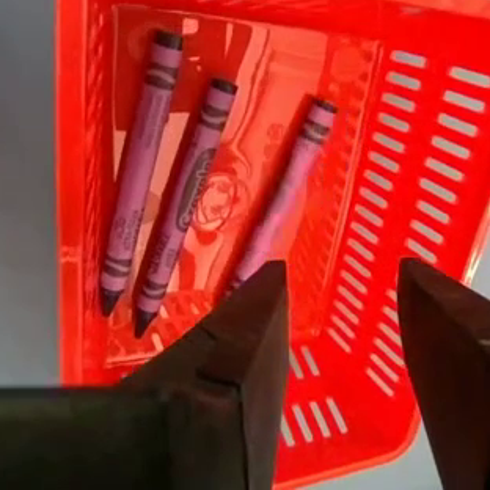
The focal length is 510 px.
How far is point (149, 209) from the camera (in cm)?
16.1
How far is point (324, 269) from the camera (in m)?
0.20
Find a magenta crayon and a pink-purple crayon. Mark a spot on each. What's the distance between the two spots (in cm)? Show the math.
Magenta crayon: pixel (203, 146), depth ~ 15.2 cm
Pink-purple crayon: pixel (140, 151), depth ~ 14.5 cm
Gap in the image plane ~ 1.7 cm
Depth gap = 15.2 - 14.5 = 0.7 cm
Total distance = sqrt(gap in the image plane**2 + depth gap**2) = sqrt(1.7**2 + 0.7**2) = 1.8 cm
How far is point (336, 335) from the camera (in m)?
0.21
